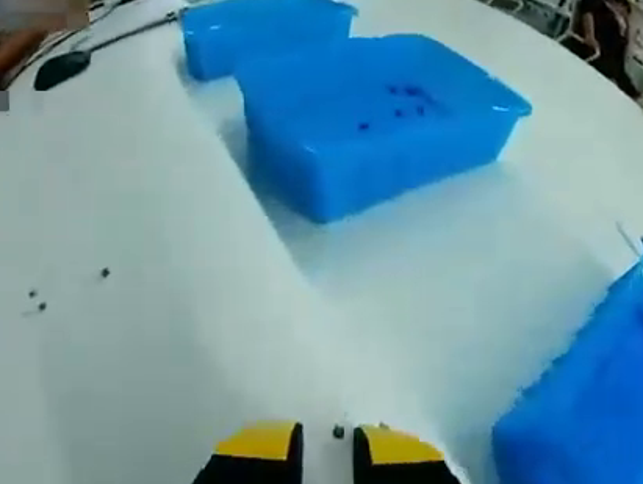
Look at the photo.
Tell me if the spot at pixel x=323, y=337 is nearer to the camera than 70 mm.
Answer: nope
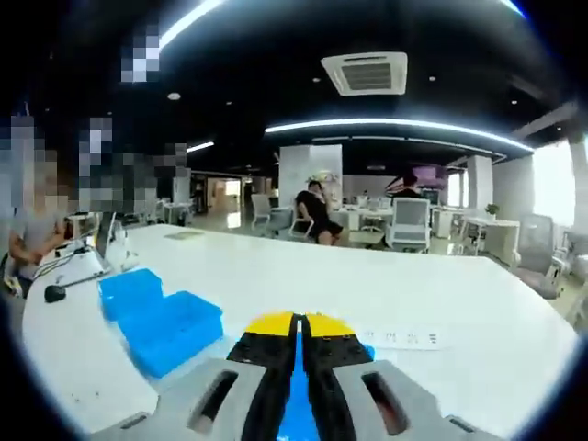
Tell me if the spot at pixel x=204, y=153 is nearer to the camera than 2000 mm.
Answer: nope
